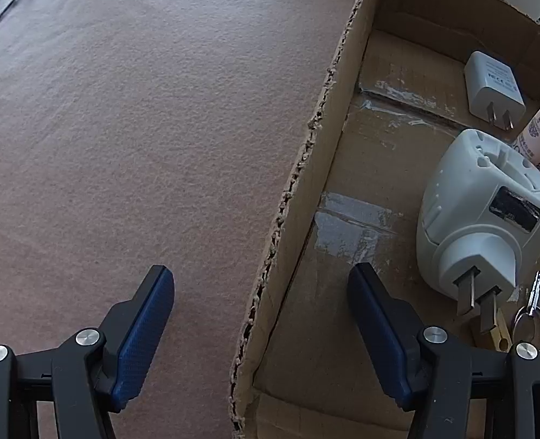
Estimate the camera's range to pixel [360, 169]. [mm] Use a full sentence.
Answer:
The distance between the lens and pixel [360, 169] is 154 mm.
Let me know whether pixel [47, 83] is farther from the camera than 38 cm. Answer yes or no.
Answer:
No.
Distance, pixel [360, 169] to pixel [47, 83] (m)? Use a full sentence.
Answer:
The straight-line distance between pixel [360, 169] and pixel [47, 83] is 0.206 m.
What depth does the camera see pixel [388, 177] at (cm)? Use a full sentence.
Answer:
Along the camera's viewing axis, pixel [388, 177] is 15.3 cm out.
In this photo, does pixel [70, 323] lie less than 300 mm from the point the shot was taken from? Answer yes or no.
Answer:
Yes.
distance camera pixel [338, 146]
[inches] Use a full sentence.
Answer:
Pixel [338, 146] has a depth from the camera of 6.3 in.
